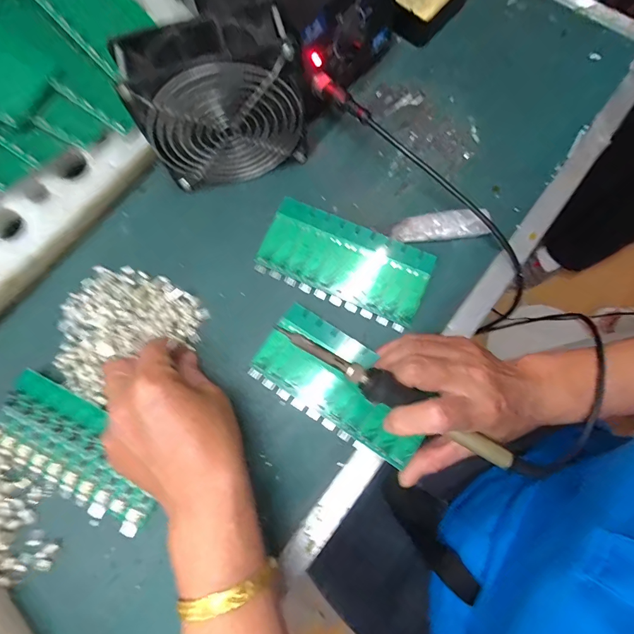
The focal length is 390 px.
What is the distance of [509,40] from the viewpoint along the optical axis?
37.2 cm

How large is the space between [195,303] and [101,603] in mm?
228

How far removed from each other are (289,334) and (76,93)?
262mm

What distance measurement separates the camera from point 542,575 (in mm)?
239

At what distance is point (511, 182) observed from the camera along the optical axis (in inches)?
13.71

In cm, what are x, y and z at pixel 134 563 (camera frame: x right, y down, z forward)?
(-13.4, 18.1, 28.3)

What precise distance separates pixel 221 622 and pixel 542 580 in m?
0.192

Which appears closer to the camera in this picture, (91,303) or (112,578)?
(112,578)

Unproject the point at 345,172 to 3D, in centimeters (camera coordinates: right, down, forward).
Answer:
(2.6, -13.3, 35.6)

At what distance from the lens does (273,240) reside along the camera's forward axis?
331 millimetres

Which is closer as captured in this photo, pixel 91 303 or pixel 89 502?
pixel 89 502

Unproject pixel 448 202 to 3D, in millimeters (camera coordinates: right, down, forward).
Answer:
(116, -101, 340)

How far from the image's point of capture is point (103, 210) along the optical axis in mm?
333

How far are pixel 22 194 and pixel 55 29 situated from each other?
0.130 meters

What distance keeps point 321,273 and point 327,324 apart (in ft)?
0.147

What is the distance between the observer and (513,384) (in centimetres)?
27.9

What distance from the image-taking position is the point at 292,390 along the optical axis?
11.82 inches

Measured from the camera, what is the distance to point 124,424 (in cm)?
23.1

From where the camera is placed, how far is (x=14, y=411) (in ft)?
0.967

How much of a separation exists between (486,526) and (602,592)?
158mm
